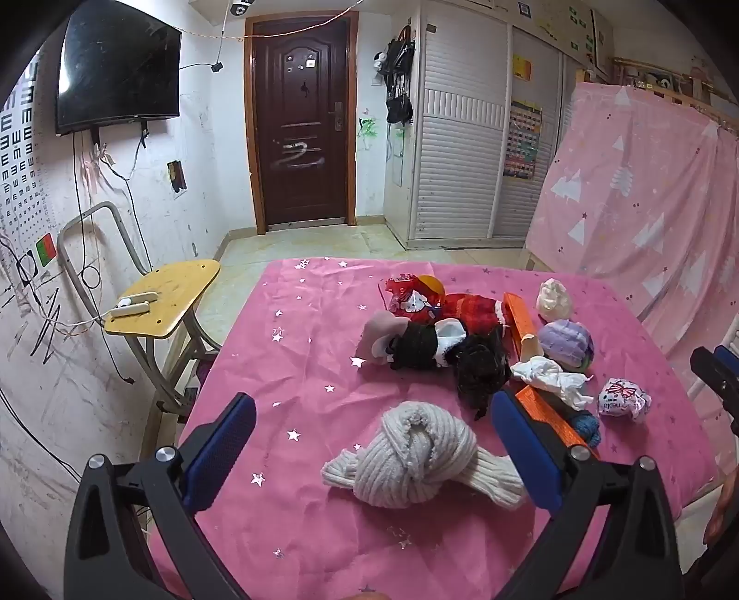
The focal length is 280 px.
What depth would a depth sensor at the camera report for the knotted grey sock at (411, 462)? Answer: 4.8 inches
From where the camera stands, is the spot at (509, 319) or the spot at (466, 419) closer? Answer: the spot at (466, 419)
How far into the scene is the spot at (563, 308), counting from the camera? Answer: 11.1 inches
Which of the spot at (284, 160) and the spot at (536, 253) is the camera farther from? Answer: the spot at (284, 160)
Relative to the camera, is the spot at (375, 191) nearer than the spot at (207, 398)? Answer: nope
